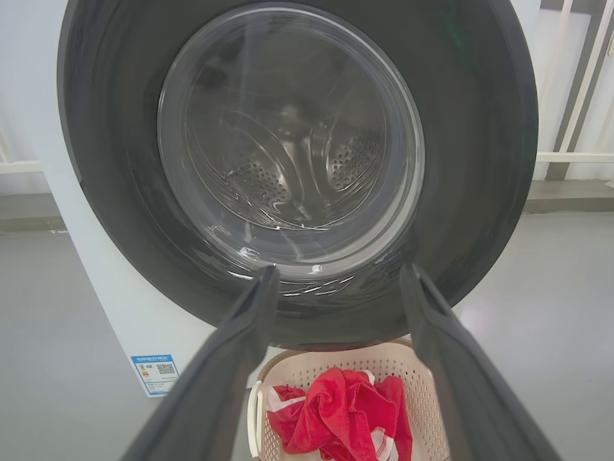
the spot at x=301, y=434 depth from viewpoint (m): 0.430
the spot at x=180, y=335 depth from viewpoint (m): 0.506
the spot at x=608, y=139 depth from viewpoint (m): 1.261
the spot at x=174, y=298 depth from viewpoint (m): 0.430
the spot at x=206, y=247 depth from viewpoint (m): 0.422
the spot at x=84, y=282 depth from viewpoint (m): 0.907
